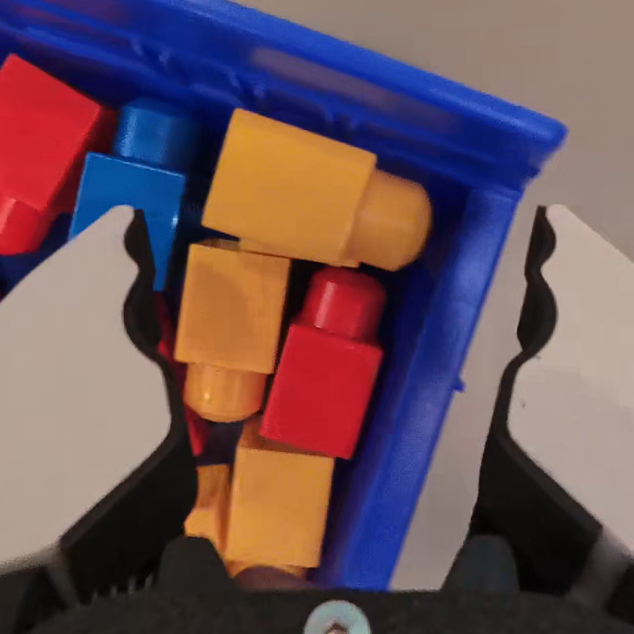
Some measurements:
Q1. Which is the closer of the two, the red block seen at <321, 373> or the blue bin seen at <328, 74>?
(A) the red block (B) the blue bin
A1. (B)

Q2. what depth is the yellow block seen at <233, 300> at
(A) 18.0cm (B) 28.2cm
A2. (A)

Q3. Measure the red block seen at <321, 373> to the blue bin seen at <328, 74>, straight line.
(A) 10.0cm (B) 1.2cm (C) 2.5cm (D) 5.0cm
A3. (A)

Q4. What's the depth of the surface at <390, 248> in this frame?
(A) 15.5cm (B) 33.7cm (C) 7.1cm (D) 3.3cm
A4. (A)

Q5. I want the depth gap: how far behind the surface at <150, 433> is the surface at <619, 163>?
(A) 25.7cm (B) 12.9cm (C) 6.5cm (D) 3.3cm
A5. (B)

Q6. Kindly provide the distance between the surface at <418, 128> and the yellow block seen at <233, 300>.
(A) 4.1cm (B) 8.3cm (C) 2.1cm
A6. (B)

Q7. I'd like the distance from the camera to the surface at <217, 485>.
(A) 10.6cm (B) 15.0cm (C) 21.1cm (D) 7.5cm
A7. (C)

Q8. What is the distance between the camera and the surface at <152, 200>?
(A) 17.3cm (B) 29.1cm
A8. (A)

